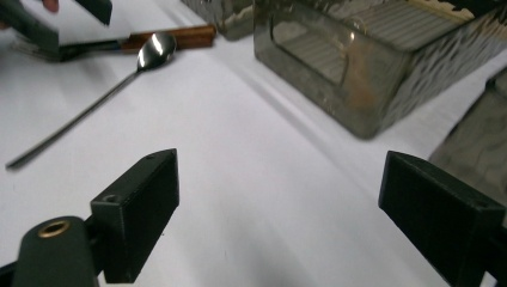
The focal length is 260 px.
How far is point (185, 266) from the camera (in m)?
0.145
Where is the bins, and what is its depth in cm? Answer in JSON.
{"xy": [372, 72], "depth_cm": 16.1}
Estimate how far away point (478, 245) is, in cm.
6.3
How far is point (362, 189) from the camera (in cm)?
17.2
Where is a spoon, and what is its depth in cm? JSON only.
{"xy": [154, 49], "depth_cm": 26.2}
